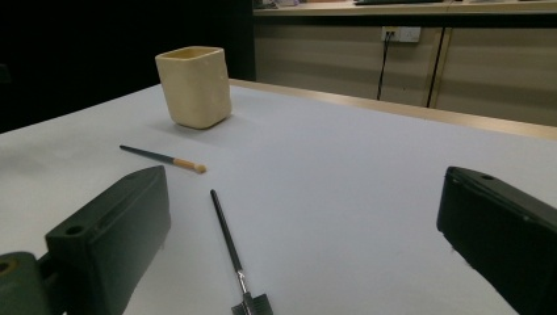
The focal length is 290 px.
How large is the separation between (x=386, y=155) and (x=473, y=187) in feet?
0.947

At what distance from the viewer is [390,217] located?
258mm

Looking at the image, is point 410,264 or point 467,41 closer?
point 410,264

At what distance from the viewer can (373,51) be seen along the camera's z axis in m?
1.418

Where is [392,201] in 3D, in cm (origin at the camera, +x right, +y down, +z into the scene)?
(11.1, 4.3, 27.6)

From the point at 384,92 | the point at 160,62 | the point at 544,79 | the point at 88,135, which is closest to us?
the point at 160,62

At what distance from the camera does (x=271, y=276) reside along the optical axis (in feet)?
0.705

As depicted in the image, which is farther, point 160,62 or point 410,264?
point 160,62

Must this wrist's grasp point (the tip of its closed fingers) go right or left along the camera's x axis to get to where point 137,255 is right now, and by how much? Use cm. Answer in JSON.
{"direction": "left", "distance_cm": 4.5}

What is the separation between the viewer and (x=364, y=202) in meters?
0.278

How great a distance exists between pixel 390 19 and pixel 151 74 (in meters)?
0.880

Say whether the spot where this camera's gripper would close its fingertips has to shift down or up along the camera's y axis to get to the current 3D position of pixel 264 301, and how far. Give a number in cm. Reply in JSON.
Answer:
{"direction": "down", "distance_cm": 9.2}

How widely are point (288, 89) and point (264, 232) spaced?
459mm

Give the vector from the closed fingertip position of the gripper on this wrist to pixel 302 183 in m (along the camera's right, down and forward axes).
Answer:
(0.018, 0.022, 0.199)

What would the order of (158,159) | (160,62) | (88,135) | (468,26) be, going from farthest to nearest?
1. (468,26)
2. (88,135)
3. (160,62)
4. (158,159)

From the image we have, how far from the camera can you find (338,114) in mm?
465

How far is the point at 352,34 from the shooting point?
4.697 ft

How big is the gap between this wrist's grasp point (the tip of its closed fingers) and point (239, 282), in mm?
137

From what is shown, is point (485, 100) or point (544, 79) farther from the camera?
point (485, 100)

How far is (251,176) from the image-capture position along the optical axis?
330 millimetres

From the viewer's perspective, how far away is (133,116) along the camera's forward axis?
0.523m

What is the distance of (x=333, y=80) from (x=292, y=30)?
14.12 inches

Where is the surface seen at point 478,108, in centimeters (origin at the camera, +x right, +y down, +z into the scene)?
(92.6, -22.5, 130.7)

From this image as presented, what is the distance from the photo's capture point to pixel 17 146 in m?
0.442

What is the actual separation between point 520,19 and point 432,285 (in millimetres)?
984

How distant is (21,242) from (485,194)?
1.155ft

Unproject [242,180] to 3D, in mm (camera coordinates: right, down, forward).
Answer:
(-40, 27, 324)
